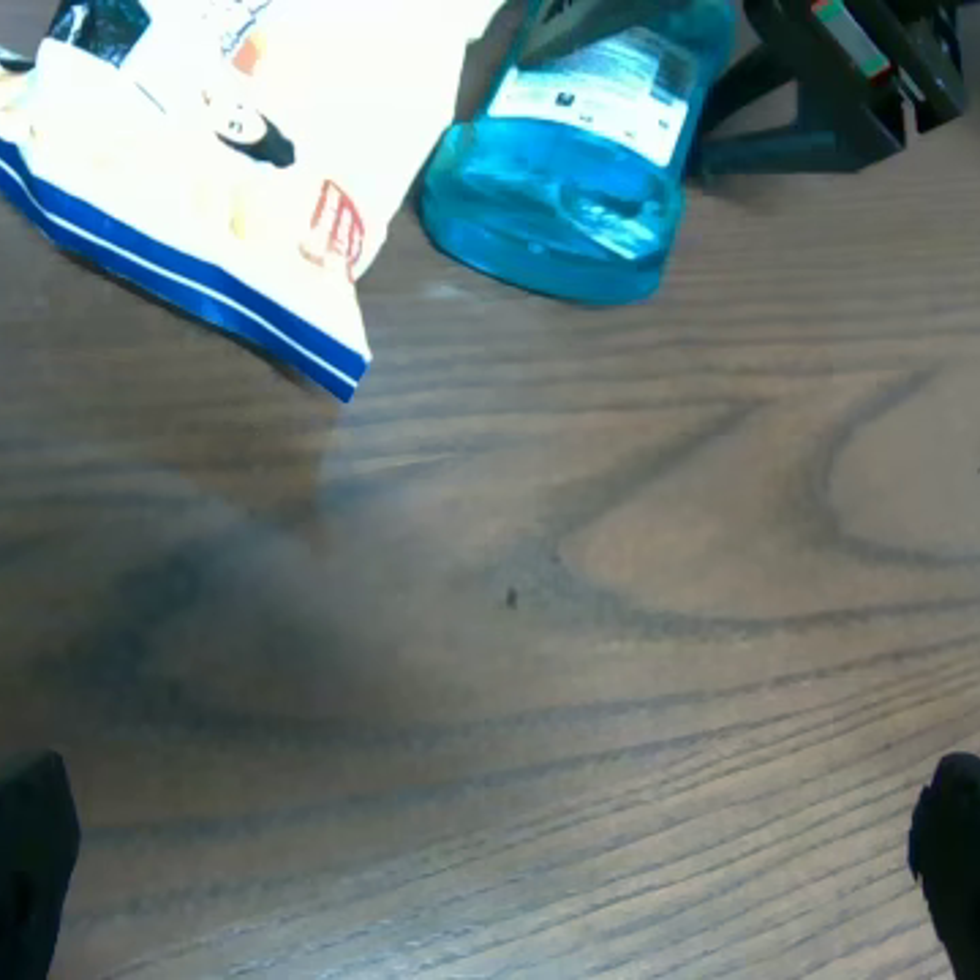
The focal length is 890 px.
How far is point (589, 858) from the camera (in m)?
0.218
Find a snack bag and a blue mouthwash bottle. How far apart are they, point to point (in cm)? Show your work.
Snack bag: pixel (208, 132), depth ~ 20.6 cm
Blue mouthwash bottle: pixel (553, 194), depth ~ 25.2 cm
Difference across the image ~ 8.4 cm
Depth difference = 25.2 - 20.6 = 4.6 cm
Straight-line distance = sqrt(difference across the image**2 + depth difference**2) = sqrt(8.4**2 + 4.6**2) = 9.6 cm
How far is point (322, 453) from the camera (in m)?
0.238
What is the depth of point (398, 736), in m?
0.216
